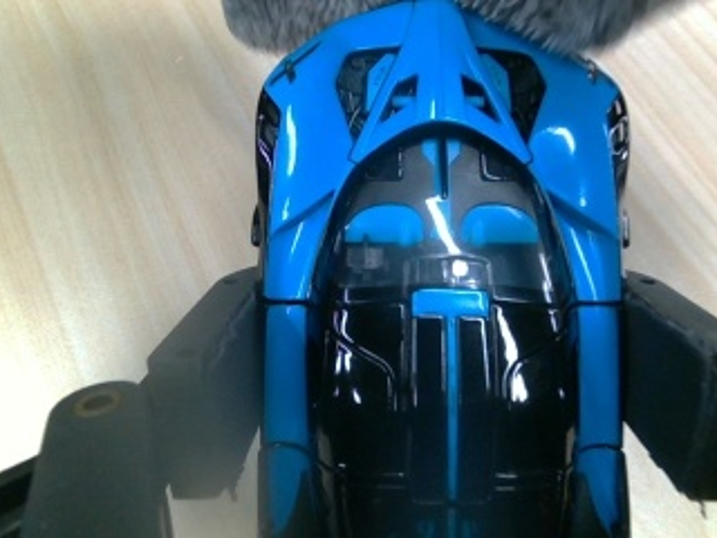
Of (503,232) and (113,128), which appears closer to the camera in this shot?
(503,232)

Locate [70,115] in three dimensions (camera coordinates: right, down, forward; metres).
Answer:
(-0.106, -0.057, 0.186)

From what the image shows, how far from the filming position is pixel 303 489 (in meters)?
0.07

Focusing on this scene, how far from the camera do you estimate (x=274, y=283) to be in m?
0.08

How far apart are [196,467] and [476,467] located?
39 millimetres

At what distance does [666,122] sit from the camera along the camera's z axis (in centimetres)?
16.9

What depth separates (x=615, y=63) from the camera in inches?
7.05

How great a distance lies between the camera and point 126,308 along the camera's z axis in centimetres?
15.9

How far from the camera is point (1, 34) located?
0.20 m

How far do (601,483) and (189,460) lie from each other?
0.06 m

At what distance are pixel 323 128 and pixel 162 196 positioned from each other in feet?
0.36

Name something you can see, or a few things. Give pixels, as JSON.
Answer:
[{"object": "cloth", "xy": [545, 19]}]

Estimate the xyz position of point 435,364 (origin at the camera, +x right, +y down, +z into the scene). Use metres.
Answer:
(0.011, 0.014, 0.069)

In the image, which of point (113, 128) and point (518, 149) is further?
point (113, 128)

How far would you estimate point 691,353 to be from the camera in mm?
62

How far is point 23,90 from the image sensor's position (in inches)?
7.52

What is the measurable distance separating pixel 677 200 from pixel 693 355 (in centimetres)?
12.2

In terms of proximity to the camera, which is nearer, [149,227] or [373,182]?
[373,182]
